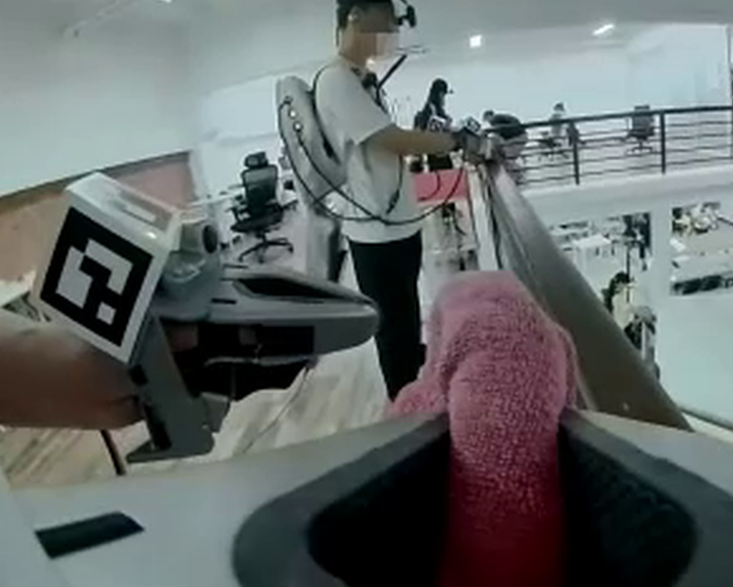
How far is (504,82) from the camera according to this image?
6264 mm

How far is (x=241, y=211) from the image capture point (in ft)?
17.512

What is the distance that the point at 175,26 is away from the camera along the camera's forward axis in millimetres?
4543

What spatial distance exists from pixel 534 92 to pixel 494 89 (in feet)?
2.664

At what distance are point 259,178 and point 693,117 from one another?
6.514 m

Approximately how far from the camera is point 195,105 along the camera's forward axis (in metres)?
5.411

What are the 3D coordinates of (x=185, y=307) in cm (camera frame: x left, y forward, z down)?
(11.6, 25.8, 1.1)

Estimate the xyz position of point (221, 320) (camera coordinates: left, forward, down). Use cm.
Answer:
(9.3, 26.0, 1.8)

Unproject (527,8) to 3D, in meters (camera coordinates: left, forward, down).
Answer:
(-1.627, 3.369, -3.271)

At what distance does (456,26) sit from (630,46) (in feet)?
14.838

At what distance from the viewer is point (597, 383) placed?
0.255m

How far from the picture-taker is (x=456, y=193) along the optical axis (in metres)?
2.301

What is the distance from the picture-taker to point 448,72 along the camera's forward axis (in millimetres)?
6476

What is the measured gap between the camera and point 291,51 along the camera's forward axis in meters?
4.464

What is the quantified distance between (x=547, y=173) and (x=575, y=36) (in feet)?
10.804

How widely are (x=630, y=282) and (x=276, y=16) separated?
22.116 ft

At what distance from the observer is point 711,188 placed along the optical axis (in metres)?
3.645

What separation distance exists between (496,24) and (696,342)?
410.2 centimetres
